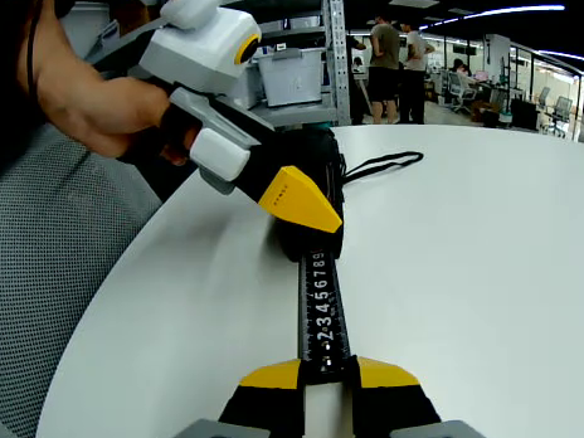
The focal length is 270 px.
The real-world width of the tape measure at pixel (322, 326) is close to 0.023 meters.
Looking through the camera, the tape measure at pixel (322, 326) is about 0.133 meters away.
